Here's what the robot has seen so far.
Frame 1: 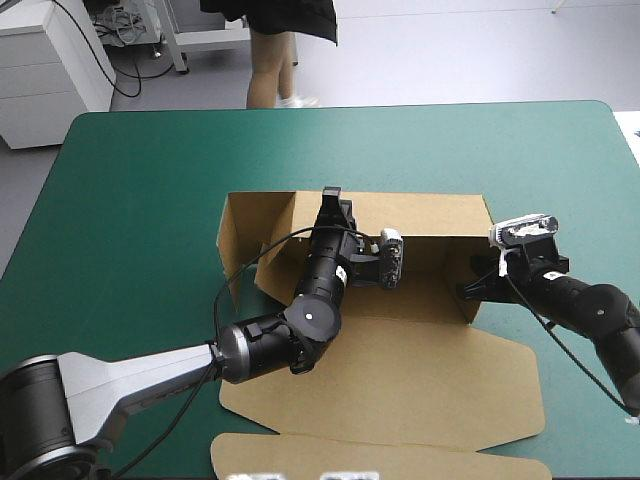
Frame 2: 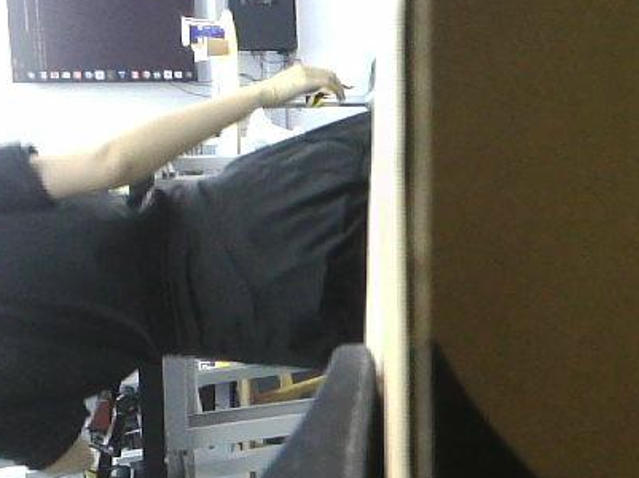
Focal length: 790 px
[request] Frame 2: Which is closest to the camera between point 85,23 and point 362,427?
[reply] Point 362,427
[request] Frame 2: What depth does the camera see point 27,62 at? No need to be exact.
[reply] 3.7 m
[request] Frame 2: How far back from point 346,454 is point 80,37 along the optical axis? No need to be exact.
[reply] 3.6 m
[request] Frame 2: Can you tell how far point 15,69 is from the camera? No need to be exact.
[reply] 3.7 m
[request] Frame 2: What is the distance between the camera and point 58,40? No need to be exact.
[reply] 3.7 m
